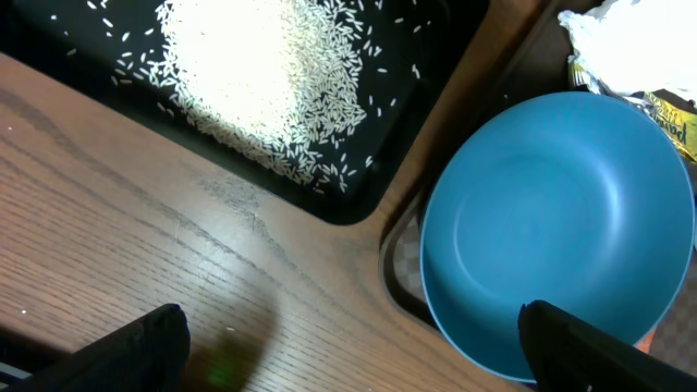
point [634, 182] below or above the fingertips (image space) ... above
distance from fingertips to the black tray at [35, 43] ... 267mm
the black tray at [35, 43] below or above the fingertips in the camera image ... above
